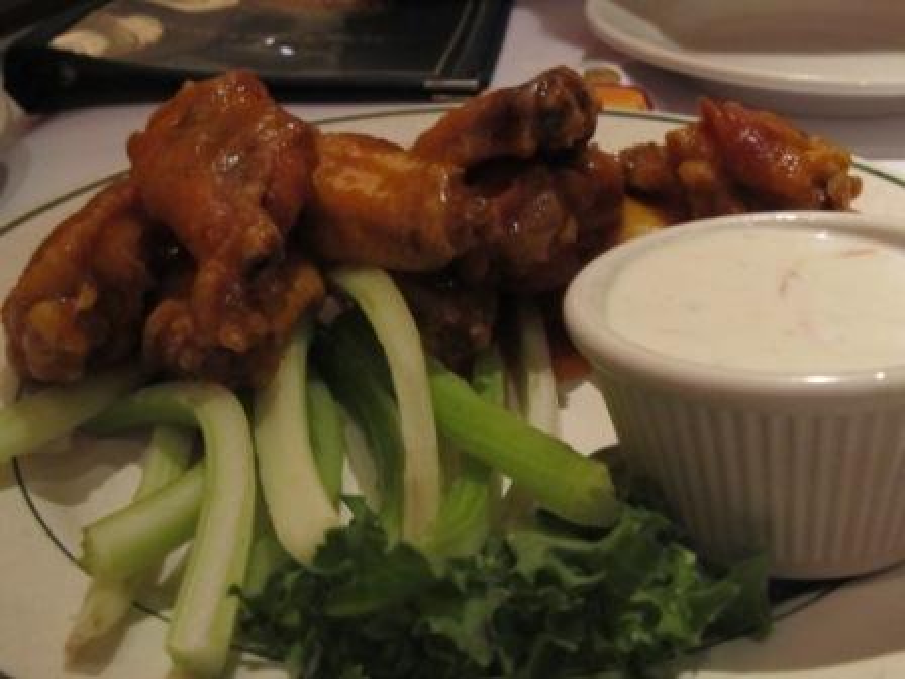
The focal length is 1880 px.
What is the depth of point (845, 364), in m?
0.41
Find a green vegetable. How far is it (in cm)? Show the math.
Pixel: (405, 389)
Edges: (374, 269), (431, 522)
Span in pixels = sqrt((431 - 374)^2 + (522 - 269)^2) = 259 px
Physical span ≈ 6.4 cm
Depth = focal length * physical span / span in pixels = 1880 * 6.4 / 259 = 46.5 cm
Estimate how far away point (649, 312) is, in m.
0.43
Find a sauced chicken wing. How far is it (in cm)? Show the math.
Pixel: (227, 225)
Edges: (227, 75), (231, 378)
Span in pixels = sqrt((231 - 227)^2 + (378 - 75)^2) = 303 px
Physical span ≈ 7.7 cm
Depth = focal length * physical span / span in pixels = 1880 * 7.7 / 303 = 47.8 cm
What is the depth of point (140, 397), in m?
0.49
